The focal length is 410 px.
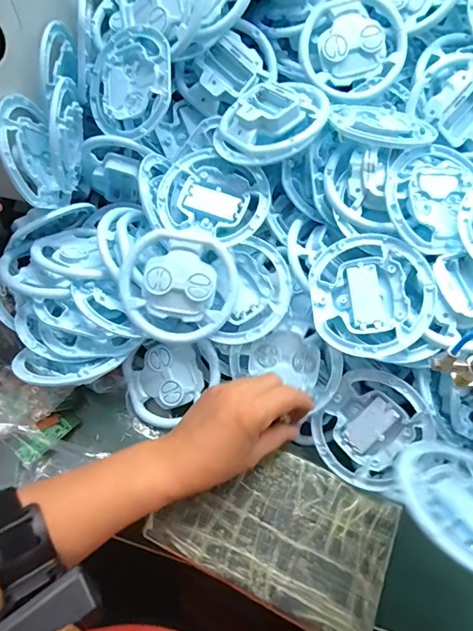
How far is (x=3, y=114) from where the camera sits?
0.348 metres

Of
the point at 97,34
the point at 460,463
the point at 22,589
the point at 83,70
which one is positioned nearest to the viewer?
the point at 22,589

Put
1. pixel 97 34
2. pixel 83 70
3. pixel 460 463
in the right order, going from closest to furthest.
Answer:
pixel 460 463, pixel 83 70, pixel 97 34

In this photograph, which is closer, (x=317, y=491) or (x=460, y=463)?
(x=460, y=463)

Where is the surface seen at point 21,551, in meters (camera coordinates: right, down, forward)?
(-0.140, 0.153, 0.267)

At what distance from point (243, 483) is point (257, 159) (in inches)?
11.63

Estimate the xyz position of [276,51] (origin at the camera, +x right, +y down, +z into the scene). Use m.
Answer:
(0.043, -0.288, 0.448)

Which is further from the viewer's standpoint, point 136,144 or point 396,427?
point 136,144

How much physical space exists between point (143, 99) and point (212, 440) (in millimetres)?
328

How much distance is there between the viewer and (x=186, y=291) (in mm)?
366

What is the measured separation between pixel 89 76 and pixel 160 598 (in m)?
0.636

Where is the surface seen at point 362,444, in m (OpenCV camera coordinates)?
(0.116, 0.119, 0.378)

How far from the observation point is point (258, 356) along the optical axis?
39.7cm

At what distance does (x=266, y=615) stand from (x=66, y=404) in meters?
0.367

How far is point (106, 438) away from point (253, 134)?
32.6cm

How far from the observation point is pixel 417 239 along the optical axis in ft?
1.159

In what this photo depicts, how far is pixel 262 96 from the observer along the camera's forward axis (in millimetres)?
395

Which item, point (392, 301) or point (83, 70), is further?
point (83, 70)

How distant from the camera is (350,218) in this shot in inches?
14.71

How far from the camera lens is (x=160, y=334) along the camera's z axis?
378 mm

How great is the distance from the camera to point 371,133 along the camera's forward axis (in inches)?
14.17

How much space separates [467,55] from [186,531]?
0.523m

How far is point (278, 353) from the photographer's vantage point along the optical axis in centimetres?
39.4
